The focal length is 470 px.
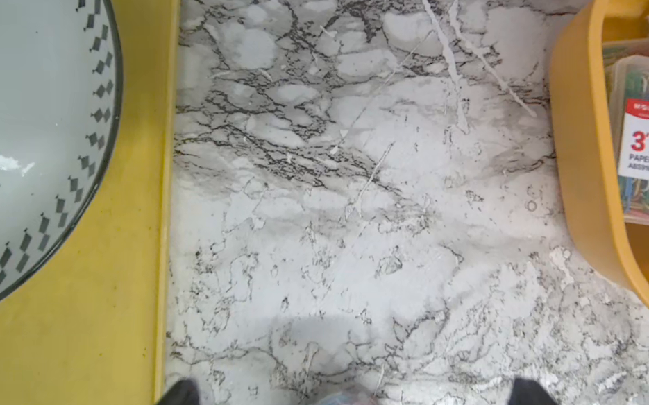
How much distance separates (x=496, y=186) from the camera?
244 mm

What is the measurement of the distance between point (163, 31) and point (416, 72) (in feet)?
0.43

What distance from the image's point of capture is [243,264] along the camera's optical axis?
0.807 feet

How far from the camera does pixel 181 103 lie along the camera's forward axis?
0.24 meters

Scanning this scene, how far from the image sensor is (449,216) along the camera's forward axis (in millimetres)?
245

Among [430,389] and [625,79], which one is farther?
[430,389]

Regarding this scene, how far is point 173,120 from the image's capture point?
229 millimetres

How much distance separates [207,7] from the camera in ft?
0.78

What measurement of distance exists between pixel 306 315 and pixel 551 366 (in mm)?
131

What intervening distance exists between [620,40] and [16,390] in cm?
34.7

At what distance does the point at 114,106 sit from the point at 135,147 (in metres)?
0.04

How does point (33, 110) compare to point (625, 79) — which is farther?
point (33, 110)

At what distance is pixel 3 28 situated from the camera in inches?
8.89

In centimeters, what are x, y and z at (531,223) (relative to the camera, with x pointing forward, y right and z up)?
(24.6, 11.0, -1.0)

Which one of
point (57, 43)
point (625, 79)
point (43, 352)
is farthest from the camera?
point (43, 352)

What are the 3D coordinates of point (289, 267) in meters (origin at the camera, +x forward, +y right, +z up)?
(0.246, -0.017, -0.030)

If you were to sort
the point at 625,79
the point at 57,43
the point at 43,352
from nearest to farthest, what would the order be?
1. the point at 625,79
2. the point at 57,43
3. the point at 43,352

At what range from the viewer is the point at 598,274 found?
24.8 centimetres

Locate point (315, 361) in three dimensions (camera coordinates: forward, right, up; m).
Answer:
(0.250, -0.004, -0.074)

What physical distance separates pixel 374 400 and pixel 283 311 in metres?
0.06

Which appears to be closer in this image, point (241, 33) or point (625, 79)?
point (625, 79)

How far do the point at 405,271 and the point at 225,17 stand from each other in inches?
6.13

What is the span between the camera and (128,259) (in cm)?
24.2
